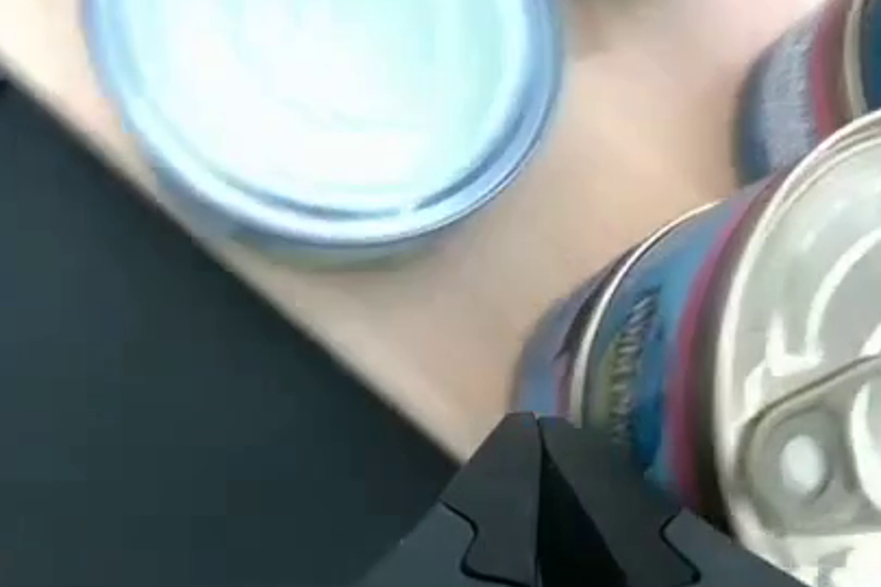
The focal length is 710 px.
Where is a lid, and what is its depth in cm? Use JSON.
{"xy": [327, 55], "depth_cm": 12.7}
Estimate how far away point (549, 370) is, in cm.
13.8
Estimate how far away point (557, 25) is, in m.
0.141
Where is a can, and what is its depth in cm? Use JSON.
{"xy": [801, 90], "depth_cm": 15.5}
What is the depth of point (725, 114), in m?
0.188
